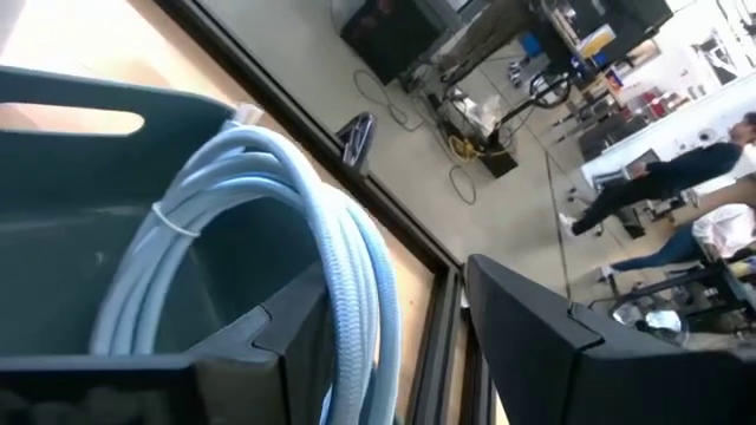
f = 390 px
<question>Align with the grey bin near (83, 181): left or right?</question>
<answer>left</answer>
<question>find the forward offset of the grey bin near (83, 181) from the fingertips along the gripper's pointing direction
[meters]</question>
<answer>~0.070 meters</answer>
